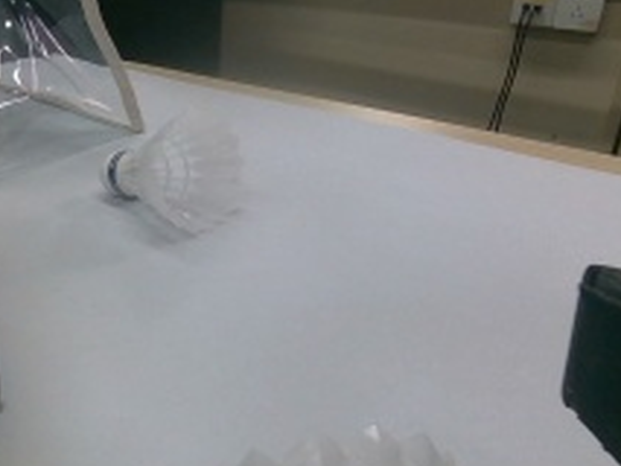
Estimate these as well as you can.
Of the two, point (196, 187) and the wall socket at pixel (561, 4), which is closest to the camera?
The nearer one is point (196, 187).
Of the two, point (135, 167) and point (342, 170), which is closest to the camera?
The nearer one is point (135, 167).
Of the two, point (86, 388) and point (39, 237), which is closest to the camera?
The nearer one is point (86, 388).
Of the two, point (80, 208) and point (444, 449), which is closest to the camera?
The nearer one is point (444, 449).
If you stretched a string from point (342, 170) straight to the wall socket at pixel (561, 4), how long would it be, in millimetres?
Around 1273 mm.
